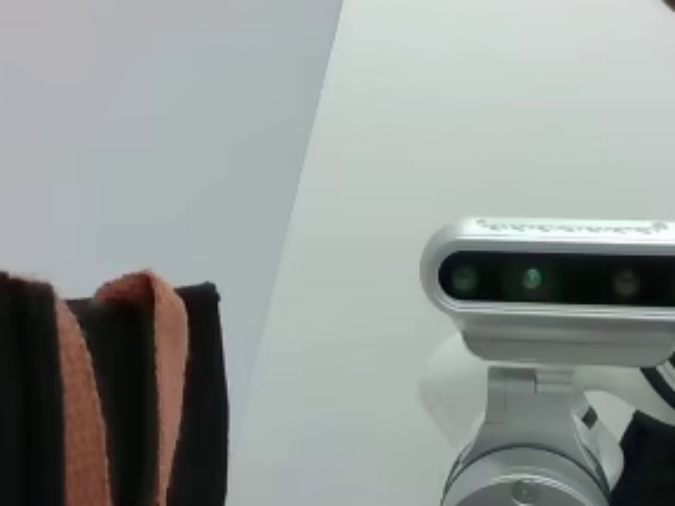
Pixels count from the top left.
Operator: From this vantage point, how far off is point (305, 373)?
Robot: Approximately 191.1 cm
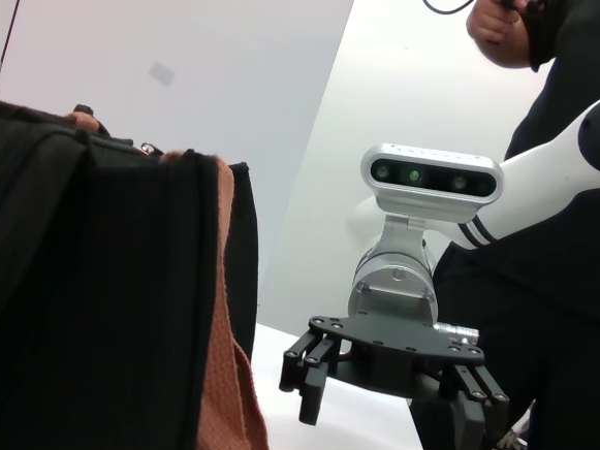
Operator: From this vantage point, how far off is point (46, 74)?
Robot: Approximately 81.7 cm
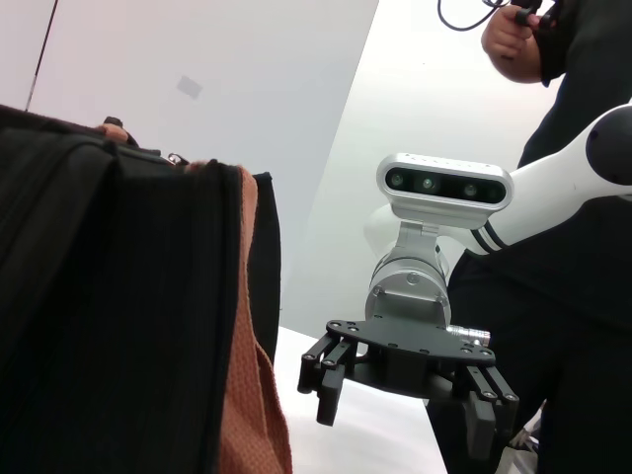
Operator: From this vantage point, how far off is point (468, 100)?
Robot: Approximately 182.8 cm
